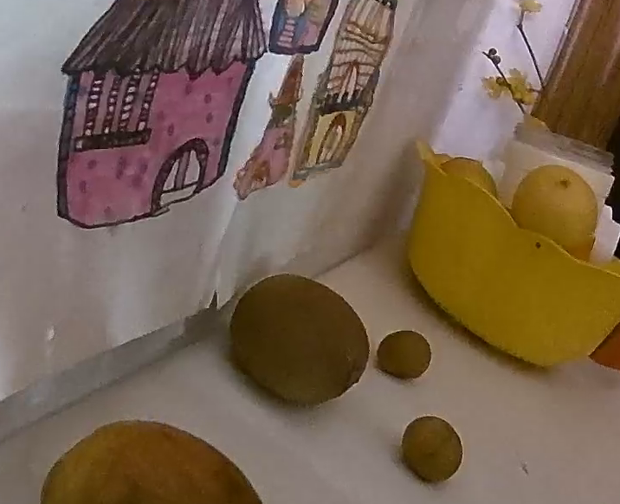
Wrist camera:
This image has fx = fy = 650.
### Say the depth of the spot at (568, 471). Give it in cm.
Maybe 34.3 centimetres.

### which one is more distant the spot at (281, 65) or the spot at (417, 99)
The spot at (417, 99) lies farther out.

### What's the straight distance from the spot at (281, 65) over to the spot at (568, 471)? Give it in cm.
roughly 27.6 centimetres

